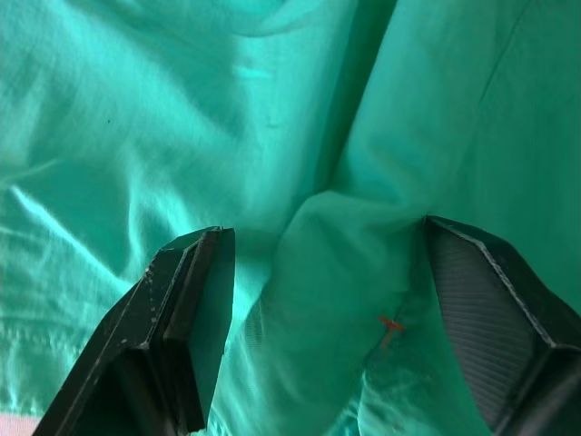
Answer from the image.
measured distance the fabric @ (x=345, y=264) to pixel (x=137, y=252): 6.1 centimeters
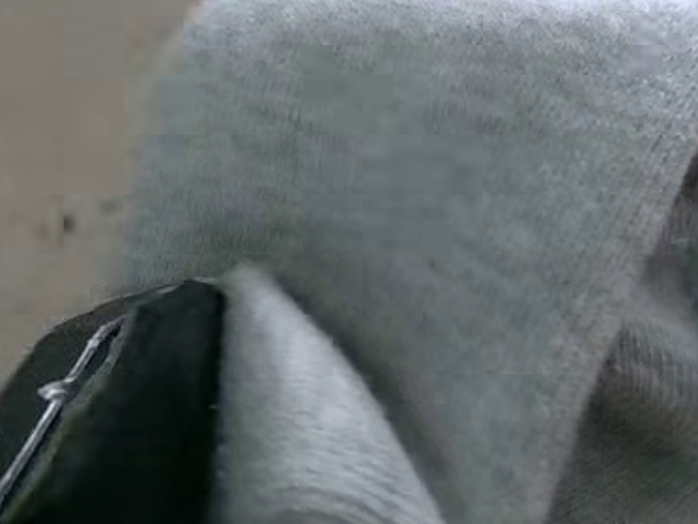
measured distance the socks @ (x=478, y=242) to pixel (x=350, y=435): 2.6 centimeters
